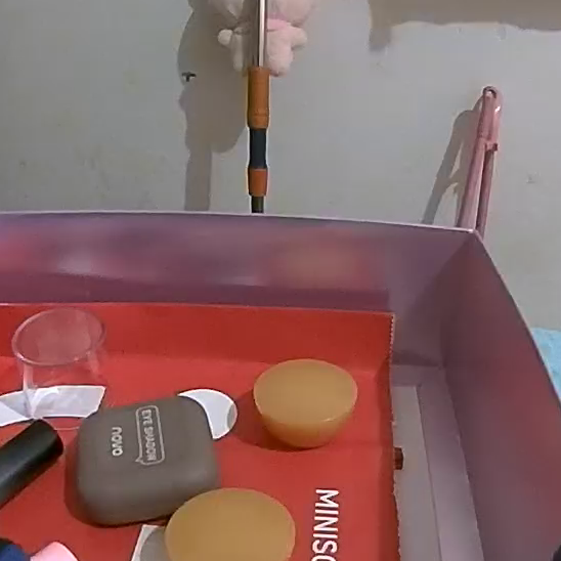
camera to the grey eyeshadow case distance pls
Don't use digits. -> Twenty centimetres.
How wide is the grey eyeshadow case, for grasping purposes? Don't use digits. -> Five centimetres.
